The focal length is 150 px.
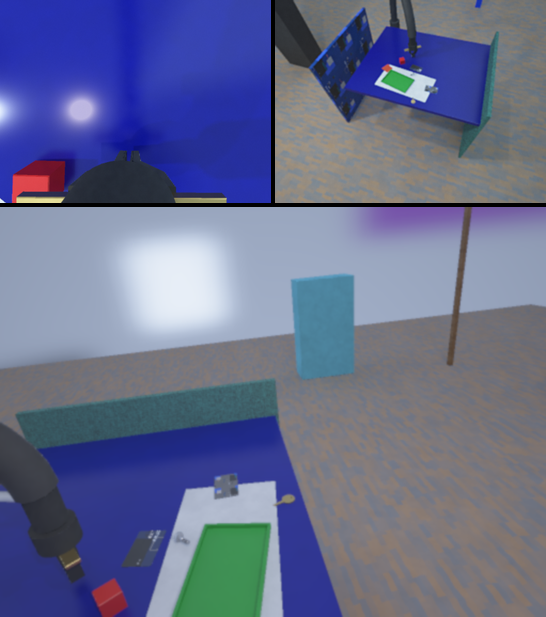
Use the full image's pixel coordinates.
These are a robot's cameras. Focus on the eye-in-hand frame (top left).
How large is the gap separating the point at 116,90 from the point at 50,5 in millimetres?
123

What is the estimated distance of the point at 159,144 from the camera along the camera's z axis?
0.179m

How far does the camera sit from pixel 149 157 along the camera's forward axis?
0.588 ft

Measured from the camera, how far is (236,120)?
180 millimetres

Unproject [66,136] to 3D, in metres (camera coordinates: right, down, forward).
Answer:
(-0.081, 0.041, 0.178)

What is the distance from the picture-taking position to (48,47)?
17.5 cm

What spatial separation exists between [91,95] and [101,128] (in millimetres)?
41

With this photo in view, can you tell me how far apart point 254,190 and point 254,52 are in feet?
0.546

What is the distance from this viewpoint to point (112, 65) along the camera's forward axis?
17.7 centimetres

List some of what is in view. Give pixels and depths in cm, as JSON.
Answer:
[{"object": "block", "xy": [39, 178], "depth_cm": 14.4}]

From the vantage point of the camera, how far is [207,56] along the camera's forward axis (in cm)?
17.8

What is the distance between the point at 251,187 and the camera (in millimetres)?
182

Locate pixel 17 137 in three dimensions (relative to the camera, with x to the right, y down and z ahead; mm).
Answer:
(-137, 42, 177)

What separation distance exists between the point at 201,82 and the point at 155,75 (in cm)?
5.6

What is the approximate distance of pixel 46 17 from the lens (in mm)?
175
